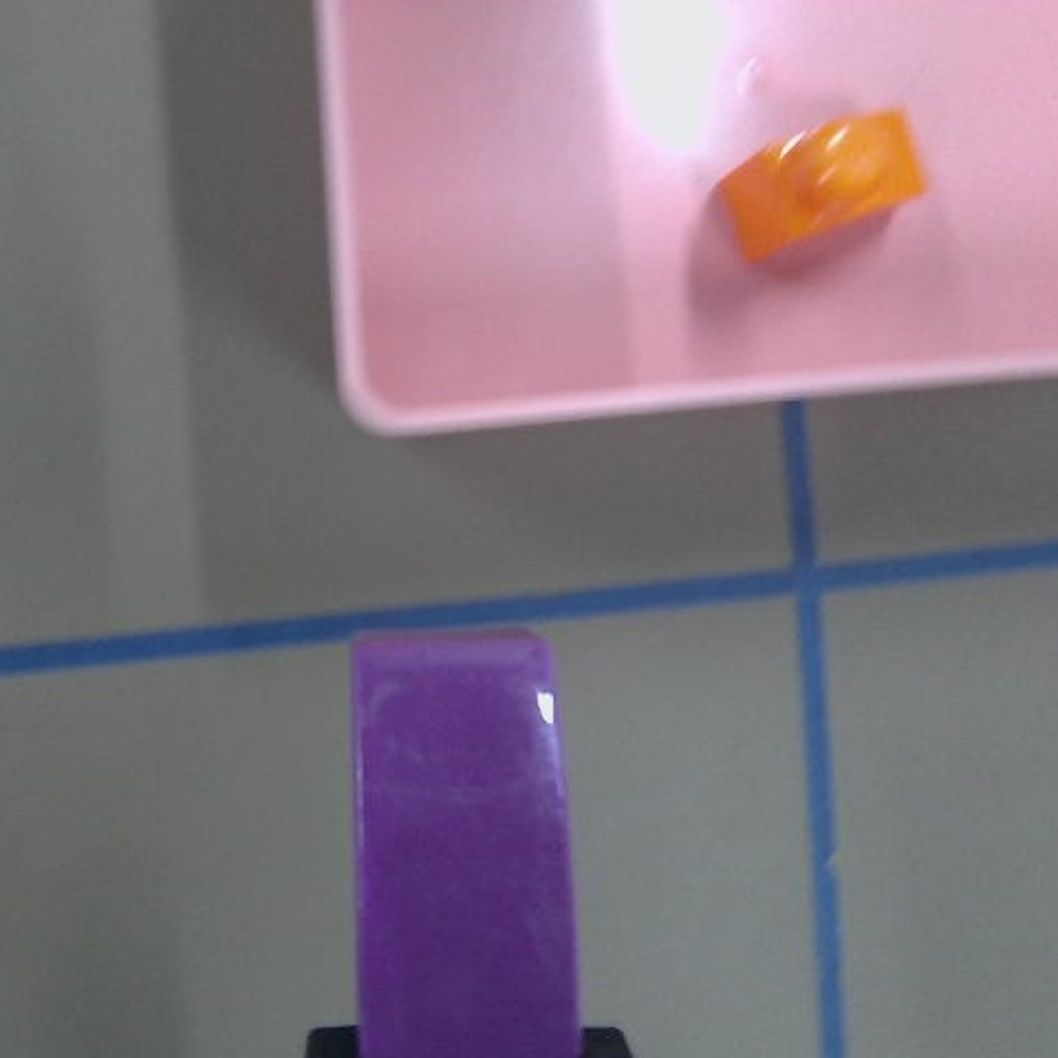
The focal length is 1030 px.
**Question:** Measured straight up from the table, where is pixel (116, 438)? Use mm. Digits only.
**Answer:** 0

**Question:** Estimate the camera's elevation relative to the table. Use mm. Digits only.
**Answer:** 368

